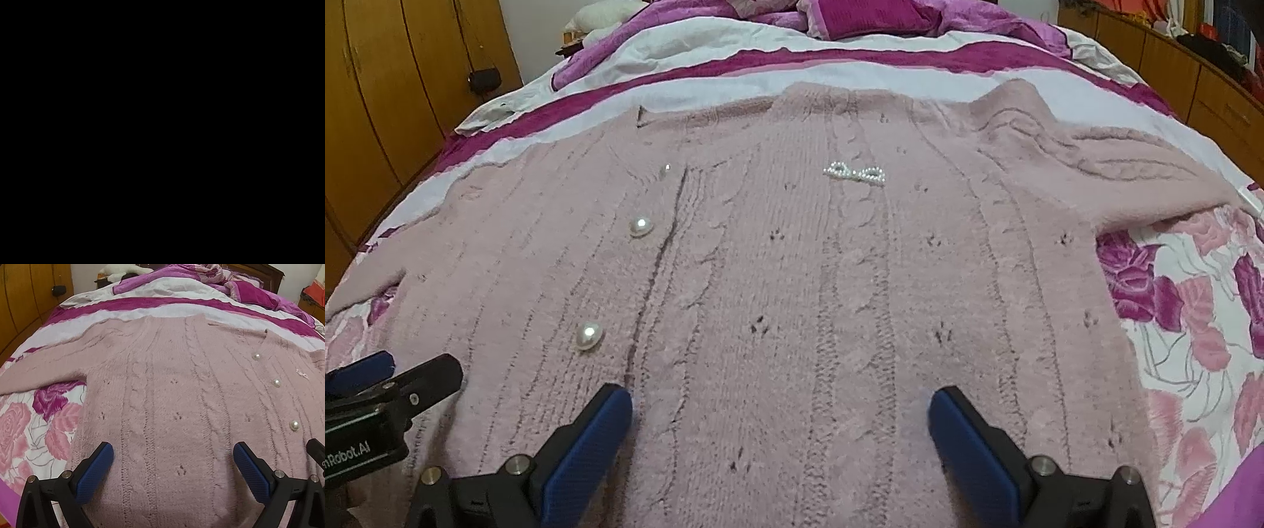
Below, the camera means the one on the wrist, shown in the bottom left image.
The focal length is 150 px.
Question: Estimate the true distance between the pink cardigan at x=173, y=396 and the pearl buttons at x=294, y=425. In cm, please. A rough figure will do. Don't use digits.
Answer: fourteen centimetres

Question: Work out which of the pearl buttons at x=294, y=425 and the spot at x=205, y=368 is closer to the camera.
Answer: the pearl buttons at x=294, y=425

Question: Is the pink cardigan at x=173, y=396 nearer to the point the photo was taken from than the spot at x=179, y=275? Reply YES or NO.
Answer: YES

Question: What's farther from the viewpoint: the spot at x=101, y=414 or the spot at x=214, y=322?
Answer: the spot at x=214, y=322

Question: distance from camera to the spot at x=108, y=291 (cm)? A rough figure will do. Don't use digits.
Answer: fifty-eight centimetres

Question: From this vantage point, how far off is the spot at x=173, y=323 (cm)? A rough figure will do. Don't use digits.
Answer: twenty-eight centimetres

Question: From the camera, how far is the spot at x=261, y=410 (cm)? A rough figure will do. Don't use digits.
Answer: thirteen centimetres

